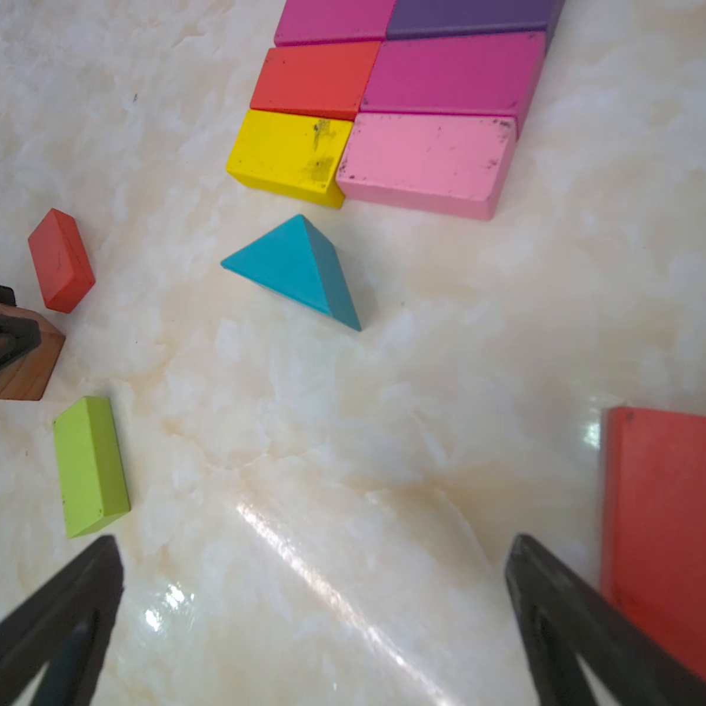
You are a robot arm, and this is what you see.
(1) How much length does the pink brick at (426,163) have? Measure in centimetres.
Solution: 6.1 cm.
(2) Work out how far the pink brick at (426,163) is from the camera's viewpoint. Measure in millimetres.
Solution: 143 mm.
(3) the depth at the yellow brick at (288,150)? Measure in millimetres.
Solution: 174 mm.
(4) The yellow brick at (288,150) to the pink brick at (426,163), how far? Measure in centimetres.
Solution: 6.3 cm.
